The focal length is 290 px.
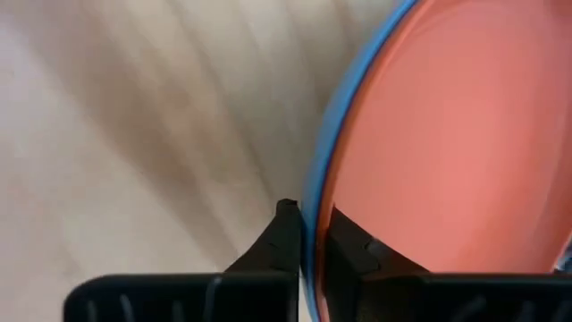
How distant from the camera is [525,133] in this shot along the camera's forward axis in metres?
0.164

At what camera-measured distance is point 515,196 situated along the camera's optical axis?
0.173 meters

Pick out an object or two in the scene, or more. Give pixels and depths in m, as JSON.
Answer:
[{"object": "blue plate", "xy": [323, 153], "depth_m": 0.087}, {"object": "red-orange plate", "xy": [456, 134], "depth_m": 0.143}]

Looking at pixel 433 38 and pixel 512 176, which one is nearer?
pixel 433 38

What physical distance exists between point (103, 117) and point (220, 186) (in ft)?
0.176

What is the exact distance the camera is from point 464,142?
0.147 meters

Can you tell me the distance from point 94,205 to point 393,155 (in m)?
0.125

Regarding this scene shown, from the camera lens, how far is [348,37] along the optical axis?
0.450 ft

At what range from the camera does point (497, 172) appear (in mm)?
164

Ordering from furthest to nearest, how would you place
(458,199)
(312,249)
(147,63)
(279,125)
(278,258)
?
(458,199) → (279,125) → (147,63) → (312,249) → (278,258)

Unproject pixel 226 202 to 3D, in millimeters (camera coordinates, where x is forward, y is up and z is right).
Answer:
(137, -19, -27)

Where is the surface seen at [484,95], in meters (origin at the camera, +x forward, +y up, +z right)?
(0.142, 0.033, 0.099)

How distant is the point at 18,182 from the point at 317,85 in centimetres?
12.4

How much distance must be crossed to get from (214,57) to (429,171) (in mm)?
112

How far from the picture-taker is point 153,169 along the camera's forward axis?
0.119m

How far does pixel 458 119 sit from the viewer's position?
0.461 ft

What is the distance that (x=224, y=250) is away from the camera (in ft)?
0.472

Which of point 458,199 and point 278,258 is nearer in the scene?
point 278,258
